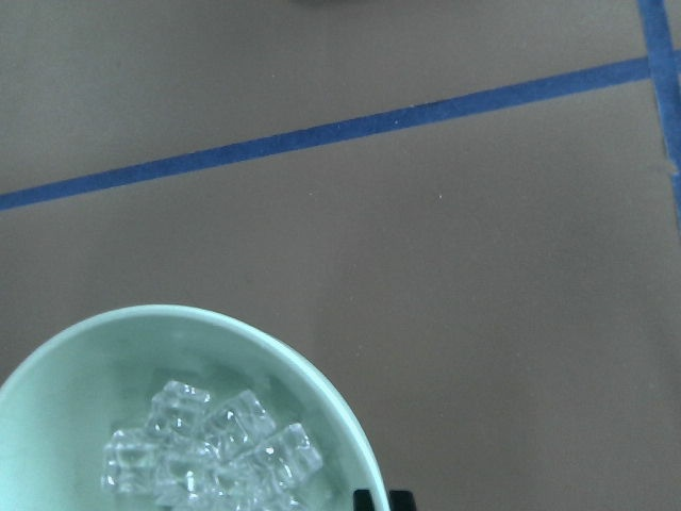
- How wide should I open the fingers to get around the ice at (181, 405)? A rough figure will do. Write numbers in words.
- twenty-one millimetres
- How far does the bowl lie from the point of view of this shot? A rough figure will do. Write numbers in words.
- one hundred ninety-five millimetres
- What is the Euclidean distance between the ice at (181, 405) and the bowl at (86, 385)? A rough figure will do. Write numbers in words.
- thirty-eight millimetres
